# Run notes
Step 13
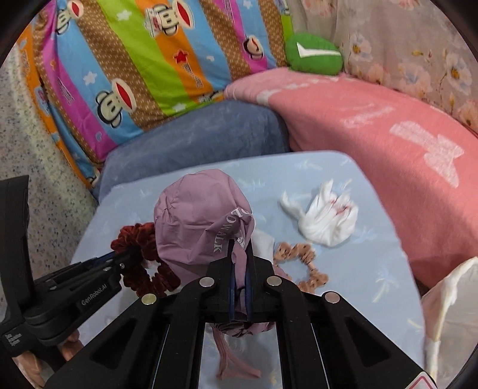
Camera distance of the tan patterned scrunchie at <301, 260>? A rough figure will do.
212 millimetres.
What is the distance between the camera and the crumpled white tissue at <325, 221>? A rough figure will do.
230 millimetres.
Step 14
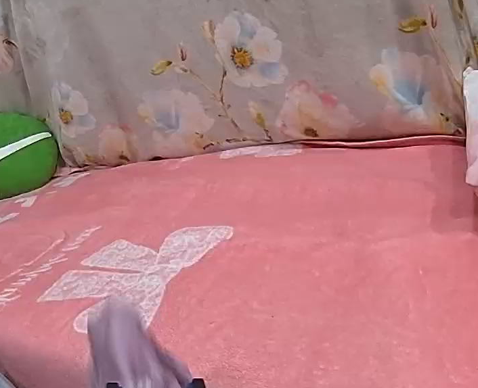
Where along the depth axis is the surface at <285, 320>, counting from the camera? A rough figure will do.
428 millimetres.
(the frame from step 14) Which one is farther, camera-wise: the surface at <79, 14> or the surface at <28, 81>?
The surface at <28, 81>.
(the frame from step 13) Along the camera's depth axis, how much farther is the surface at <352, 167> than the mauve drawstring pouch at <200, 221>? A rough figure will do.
194 millimetres.
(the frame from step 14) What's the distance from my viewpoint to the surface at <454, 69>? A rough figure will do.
698 millimetres.
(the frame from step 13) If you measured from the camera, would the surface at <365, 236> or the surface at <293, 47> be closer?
The surface at <365, 236>.
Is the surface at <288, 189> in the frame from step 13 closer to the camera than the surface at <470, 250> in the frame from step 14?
Yes.
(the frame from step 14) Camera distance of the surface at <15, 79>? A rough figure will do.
1170 millimetres.
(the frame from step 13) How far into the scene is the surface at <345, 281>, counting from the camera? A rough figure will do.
183 millimetres.
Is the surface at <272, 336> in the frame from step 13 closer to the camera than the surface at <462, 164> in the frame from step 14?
Yes.
